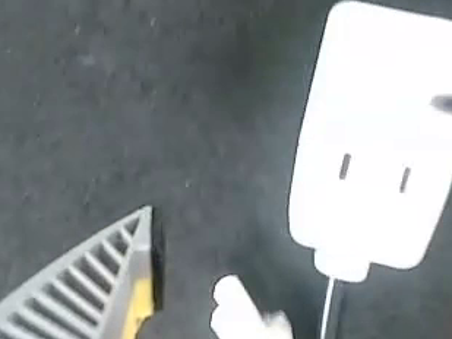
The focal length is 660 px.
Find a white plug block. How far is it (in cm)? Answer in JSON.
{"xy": [379, 152], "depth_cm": 13.1}
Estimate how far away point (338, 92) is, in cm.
13.1
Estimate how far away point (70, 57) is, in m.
0.157
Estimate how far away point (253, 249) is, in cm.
15.6
